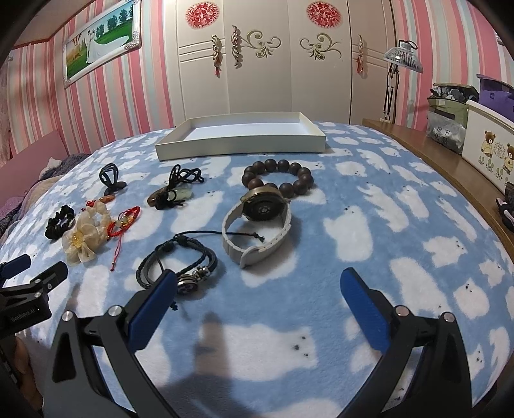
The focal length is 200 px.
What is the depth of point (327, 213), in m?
0.210
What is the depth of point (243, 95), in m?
1.107
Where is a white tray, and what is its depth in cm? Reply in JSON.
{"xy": [275, 129], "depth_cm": 48.3}
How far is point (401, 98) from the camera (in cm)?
98.9
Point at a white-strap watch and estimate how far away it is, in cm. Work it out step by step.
Pixel: (263, 204)
Edges: (235, 205), (278, 248)
Size in the image = sqrt((278 - 235)^2 + (248 - 205)^2) = 61 px
True size: about 5.5 cm
Distance from the camera = focal length * true size / size in the image = 200 * 5.5 / 61 = 18.0 cm
